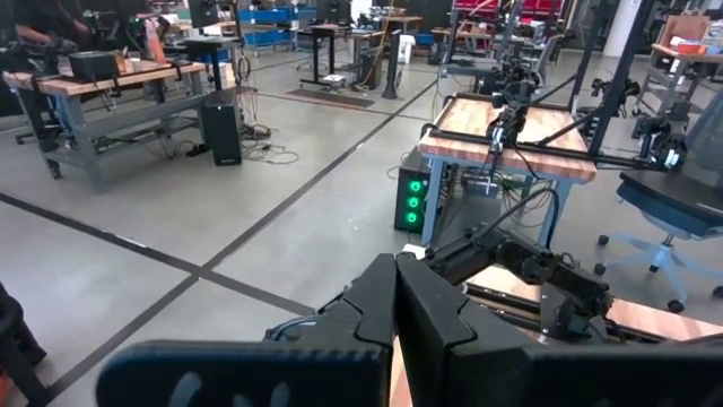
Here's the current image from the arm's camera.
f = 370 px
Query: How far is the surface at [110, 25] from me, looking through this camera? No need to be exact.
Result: Estimated at 332 cm.
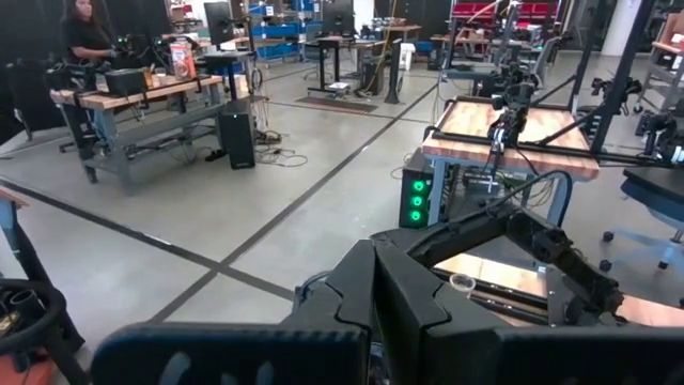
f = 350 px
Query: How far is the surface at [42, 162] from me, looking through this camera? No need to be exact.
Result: Estimated at 382 cm.
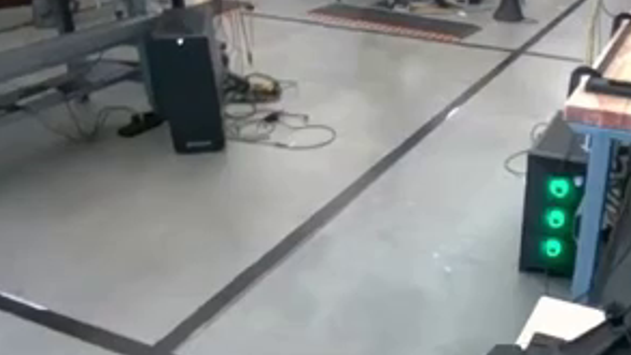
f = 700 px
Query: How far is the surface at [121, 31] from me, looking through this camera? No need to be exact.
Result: Estimated at 376 cm.
